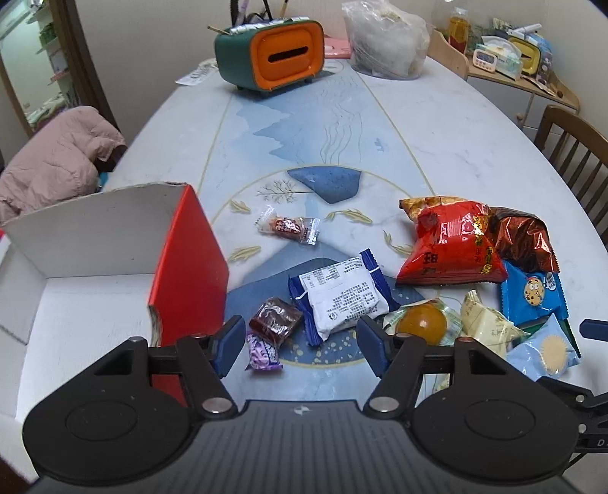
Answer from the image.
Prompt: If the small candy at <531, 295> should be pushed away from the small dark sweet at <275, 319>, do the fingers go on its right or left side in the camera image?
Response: left

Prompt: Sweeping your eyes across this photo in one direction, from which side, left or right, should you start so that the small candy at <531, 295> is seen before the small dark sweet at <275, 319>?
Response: right

